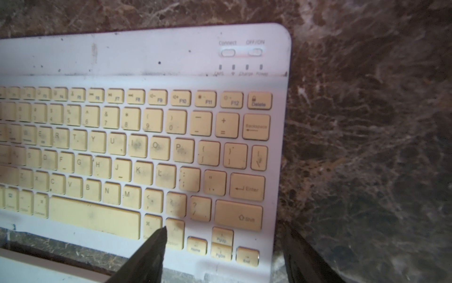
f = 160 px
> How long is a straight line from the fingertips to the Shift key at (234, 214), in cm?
1.3
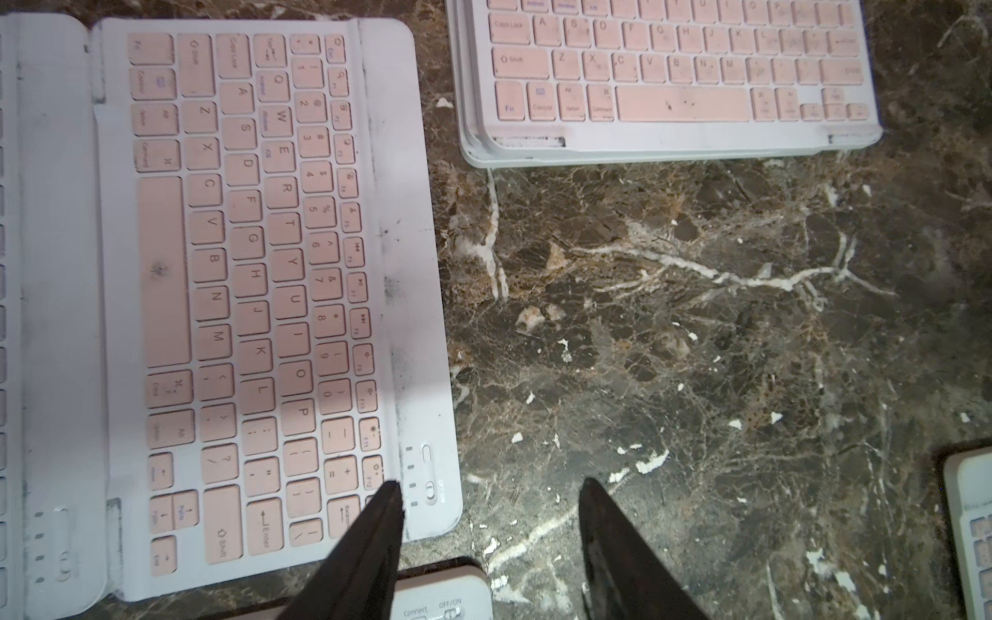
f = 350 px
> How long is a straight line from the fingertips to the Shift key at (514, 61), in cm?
19.5
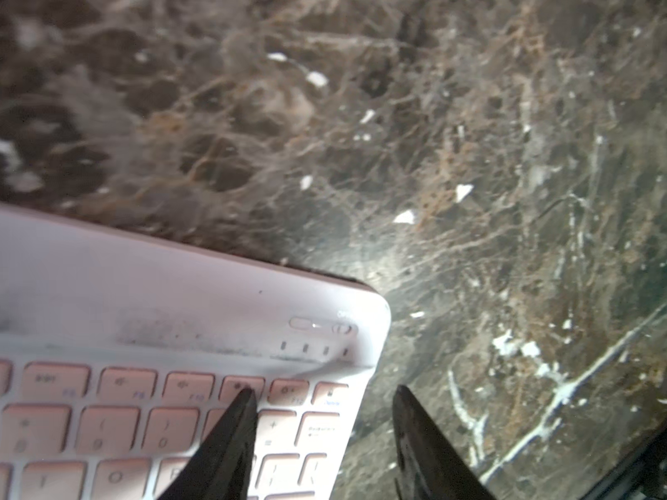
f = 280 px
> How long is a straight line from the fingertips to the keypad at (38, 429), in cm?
8.0
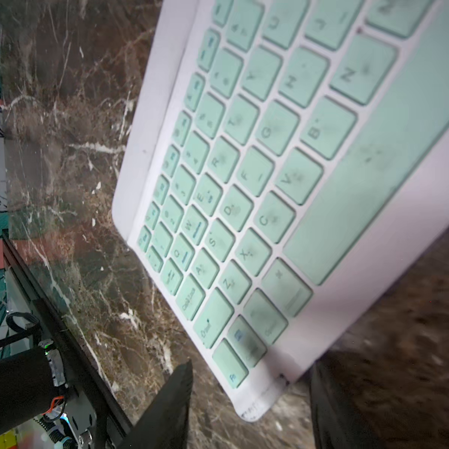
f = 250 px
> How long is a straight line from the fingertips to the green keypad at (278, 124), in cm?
8.8
